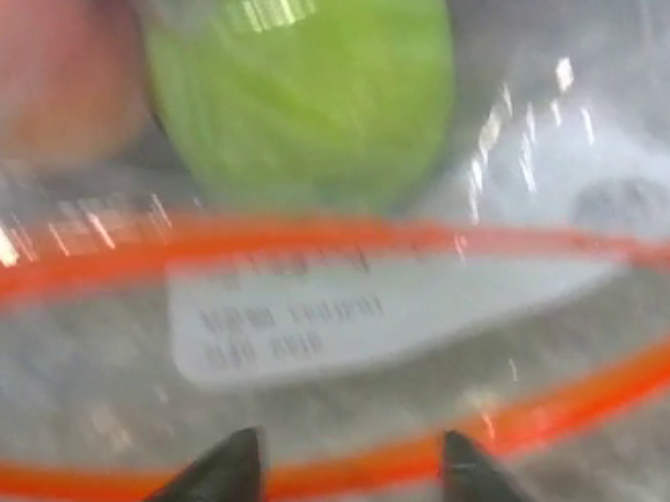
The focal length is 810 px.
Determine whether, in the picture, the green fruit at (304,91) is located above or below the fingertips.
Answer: In the picture, the green fruit at (304,91) is above the fingertips.
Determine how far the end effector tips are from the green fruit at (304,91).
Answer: The distance separating the green fruit at (304,91) from the fingertips is 9.2 cm.
